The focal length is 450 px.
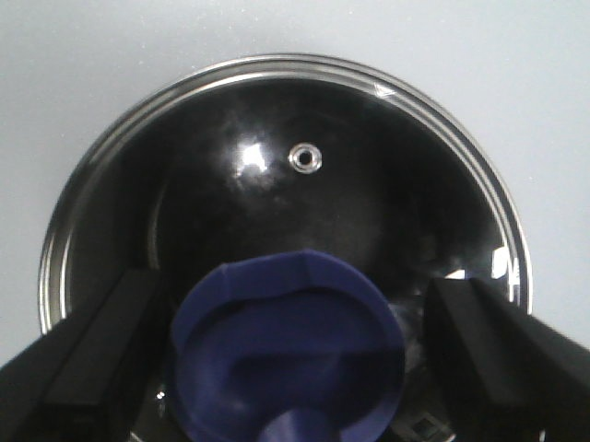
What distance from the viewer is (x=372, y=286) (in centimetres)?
11.0

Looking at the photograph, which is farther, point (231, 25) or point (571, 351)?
point (231, 25)

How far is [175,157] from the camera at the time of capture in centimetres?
22.4

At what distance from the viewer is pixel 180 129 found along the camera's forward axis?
179 millimetres

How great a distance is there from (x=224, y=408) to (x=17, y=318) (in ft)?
0.636

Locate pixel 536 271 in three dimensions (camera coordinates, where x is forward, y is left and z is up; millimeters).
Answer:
(252, -133, -39)

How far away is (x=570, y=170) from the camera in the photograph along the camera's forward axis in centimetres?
24.5

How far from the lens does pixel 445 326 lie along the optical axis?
0.306 feet

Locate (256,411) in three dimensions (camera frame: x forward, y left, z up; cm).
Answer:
(11.3, 1.0, -5.2)

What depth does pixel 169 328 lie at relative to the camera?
0.107 meters

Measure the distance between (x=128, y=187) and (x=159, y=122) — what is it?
0.045 m

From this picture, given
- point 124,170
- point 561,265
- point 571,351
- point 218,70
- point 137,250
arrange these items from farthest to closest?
point 561,265, point 137,250, point 124,170, point 218,70, point 571,351

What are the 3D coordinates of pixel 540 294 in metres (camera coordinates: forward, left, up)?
(0.253, -0.136, -0.052)

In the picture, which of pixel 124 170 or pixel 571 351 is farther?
pixel 124 170

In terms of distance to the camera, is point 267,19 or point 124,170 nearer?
point 124,170

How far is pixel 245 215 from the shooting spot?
242 mm

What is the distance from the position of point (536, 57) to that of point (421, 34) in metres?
0.062

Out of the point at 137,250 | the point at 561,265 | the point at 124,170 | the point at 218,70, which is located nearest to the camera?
the point at 218,70

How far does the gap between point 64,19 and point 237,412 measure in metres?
0.212

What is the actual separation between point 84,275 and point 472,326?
5.41 inches

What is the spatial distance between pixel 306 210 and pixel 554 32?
15.9 cm

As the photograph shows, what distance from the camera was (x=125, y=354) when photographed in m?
0.079

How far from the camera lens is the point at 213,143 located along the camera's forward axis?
0.229 meters
